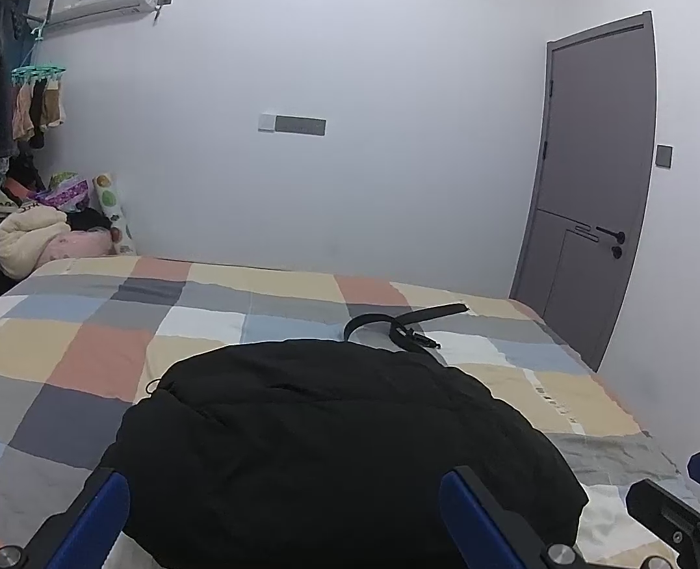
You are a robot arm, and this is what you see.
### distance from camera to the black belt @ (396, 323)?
96 centimeters

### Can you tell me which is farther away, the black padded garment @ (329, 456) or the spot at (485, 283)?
the spot at (485, 283)

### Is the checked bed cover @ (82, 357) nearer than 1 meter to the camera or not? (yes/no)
yes

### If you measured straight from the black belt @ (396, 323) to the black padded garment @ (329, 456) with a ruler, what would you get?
65 centimeters

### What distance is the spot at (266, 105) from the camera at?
195 centimeters

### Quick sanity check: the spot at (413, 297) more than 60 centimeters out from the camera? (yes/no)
yes

